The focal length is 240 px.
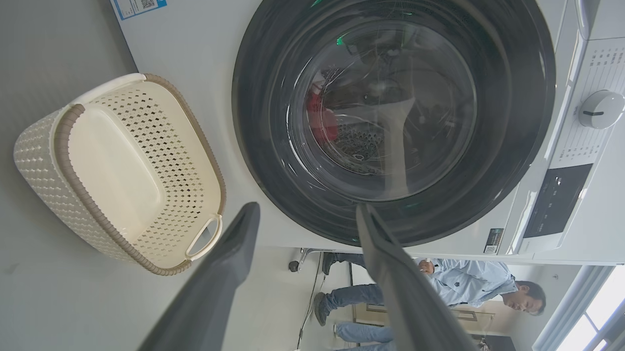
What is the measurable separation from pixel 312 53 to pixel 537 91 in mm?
306

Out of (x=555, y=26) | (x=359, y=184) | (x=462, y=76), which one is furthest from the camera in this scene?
(x=359, y=184)

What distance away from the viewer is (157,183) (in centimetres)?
46.9

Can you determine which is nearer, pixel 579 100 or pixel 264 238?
pixel 579 100

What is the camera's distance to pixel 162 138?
1.365 ft

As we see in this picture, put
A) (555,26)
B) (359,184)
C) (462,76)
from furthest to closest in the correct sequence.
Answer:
(359,184)
(462,76)
(555,26)

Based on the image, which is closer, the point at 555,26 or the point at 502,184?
the point at 555,26

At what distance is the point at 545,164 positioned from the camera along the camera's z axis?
1.182 feet

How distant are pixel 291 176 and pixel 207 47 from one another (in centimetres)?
24.5

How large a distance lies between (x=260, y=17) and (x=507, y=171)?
413 mm

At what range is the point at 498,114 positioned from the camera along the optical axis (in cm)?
34.4

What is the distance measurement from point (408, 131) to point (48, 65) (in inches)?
22.53

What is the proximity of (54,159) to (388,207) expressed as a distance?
45.2 centimetres

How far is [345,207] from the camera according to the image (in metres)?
0.463

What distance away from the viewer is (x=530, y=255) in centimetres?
43.4

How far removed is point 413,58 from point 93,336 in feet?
2.225

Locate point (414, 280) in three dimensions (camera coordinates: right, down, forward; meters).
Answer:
(0.027, 0.028, 0.063)

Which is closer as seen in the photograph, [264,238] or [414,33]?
[414,33]

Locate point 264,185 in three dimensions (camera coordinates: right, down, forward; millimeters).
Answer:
(-86, 20, 433)

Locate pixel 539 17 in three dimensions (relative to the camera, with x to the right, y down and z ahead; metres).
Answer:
(0.257, -0.181, 0.269)

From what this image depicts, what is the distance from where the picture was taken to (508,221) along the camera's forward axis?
0.412 metres

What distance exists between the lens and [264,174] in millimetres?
429

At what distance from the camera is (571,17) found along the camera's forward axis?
27.1cm
